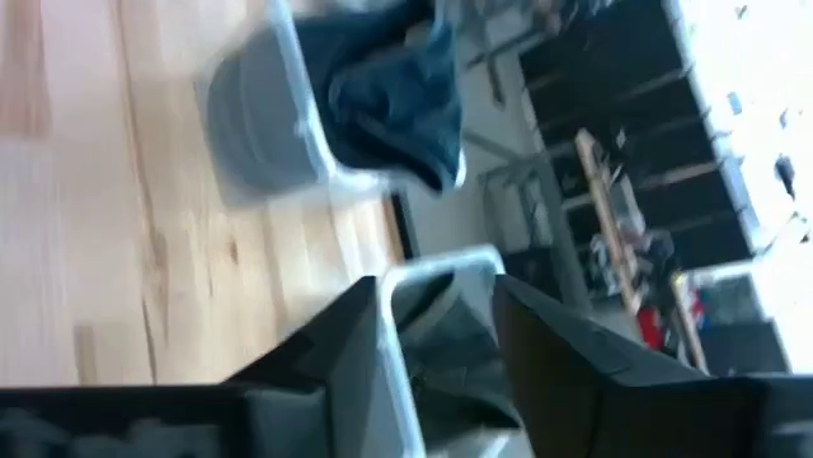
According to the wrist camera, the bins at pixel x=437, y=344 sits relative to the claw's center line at 0.233 meters down.
